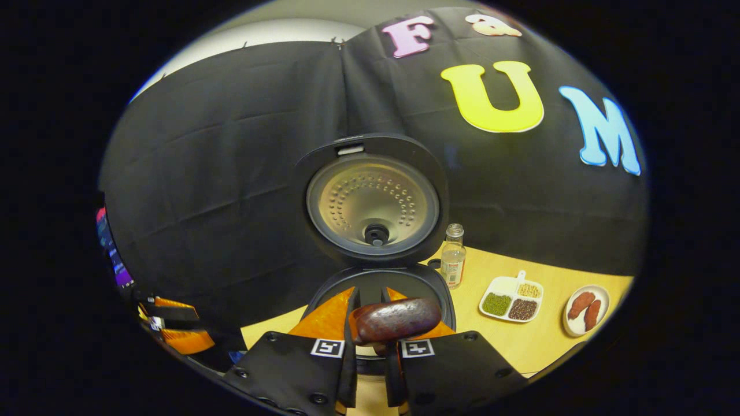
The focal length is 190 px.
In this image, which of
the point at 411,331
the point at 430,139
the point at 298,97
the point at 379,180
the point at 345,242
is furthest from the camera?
the point at 298,97

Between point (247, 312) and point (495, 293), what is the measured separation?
1119mm

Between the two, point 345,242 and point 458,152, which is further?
point 458,152

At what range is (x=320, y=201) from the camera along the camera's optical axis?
0.26 m

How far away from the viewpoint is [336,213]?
0.27 metres

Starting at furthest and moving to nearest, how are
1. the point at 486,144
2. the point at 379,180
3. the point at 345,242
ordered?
the point at 486,144 → the point at 345,242 → the point at 379,180

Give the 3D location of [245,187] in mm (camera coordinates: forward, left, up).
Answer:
(745, 612, 135)

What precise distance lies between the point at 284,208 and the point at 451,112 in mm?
897

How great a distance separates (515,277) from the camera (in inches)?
14.68

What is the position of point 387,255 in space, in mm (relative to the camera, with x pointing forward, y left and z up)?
(300, -26, -82)

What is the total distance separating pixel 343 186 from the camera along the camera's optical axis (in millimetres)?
245

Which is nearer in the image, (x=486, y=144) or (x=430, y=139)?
(x=486, y=144)

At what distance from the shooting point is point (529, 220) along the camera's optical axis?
1.456ft

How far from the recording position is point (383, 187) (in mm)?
243

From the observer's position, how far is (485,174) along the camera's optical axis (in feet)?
1.70

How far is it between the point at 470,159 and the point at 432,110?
0.25 metres

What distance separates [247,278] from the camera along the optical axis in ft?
2.43

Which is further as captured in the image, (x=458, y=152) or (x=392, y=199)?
(x=458, y=152)

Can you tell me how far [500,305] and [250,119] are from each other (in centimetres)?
122.3

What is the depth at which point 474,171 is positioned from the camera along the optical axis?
549 mm

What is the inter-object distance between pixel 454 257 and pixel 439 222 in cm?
19.1

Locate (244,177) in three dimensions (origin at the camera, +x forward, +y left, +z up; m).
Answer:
(0.733, 0.617, 0.189)

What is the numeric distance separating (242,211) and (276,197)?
19.9 cm
